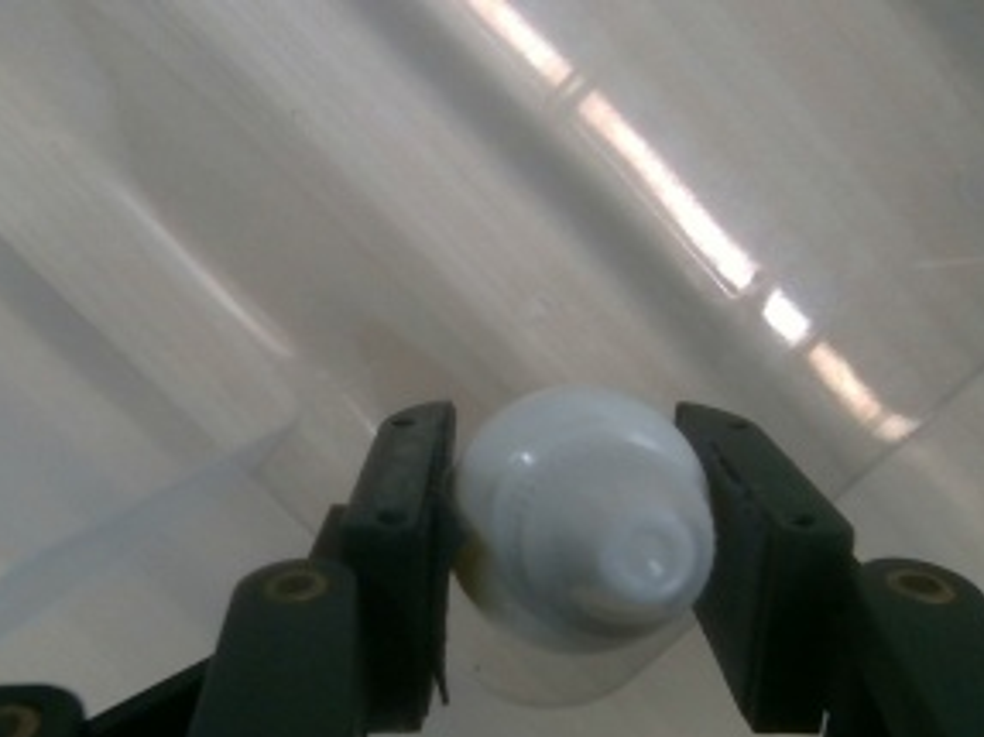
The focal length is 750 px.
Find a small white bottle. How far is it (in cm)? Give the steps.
Location: (581, 478)
Opposite edges: (468, 546), (711, 546)
Apparent size = 711 - 468 = 243 px
Real size ≈ 2.8 cm
Depth = focal length * real size / apparent size = 750 * 2.8 / 243 = 8.6 cm
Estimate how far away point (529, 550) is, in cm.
8.1
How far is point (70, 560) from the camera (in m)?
0.17
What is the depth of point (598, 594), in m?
0.08
